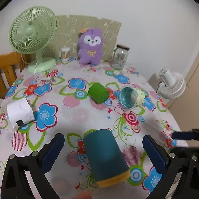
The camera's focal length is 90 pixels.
**Question:** When you look at this photo, can you tell me which of the two, the table at (x=74, y=112) or the small swab container at (x=65, y=53), is positioned farther away from the camera that took it? Tell me briefly.
**Answer:** Probably the small swab container.

**Question:** between the white fan at (x=170, y=83) and the pale yellow sleeve at (x=140, y=97) which is further from camera
Tell me briefly.
**Answer:** The white fan sits farther back.

**Question:** dist the white fan at (x=170, y=83) to the purple plush toy at (x=90, y=46)? Round it. Tell me briefly.
**Answer:** 0.67 m

**Question:** To pick up the green cup at (x=99, y=92), how wide is it across? Round it. Tell me briefly.
**Answer:** About 0.07 m, judging by the image.

